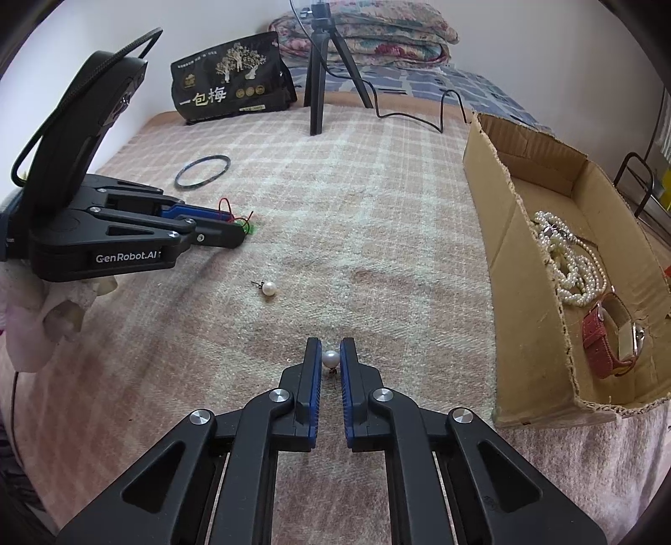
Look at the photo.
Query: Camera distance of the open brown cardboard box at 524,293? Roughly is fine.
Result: 4 in.
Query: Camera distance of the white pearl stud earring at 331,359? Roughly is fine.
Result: 5 in.
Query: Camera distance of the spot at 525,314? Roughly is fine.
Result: 4 in.
